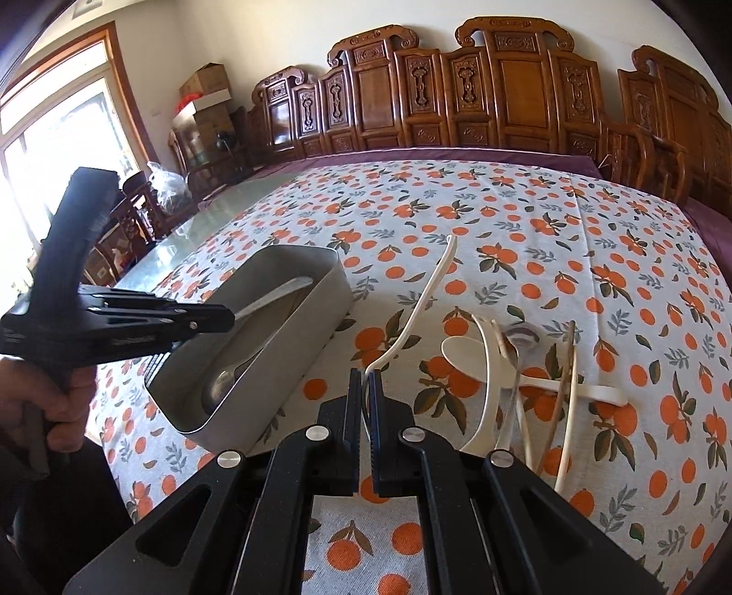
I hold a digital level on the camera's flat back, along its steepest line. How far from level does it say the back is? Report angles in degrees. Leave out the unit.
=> 50
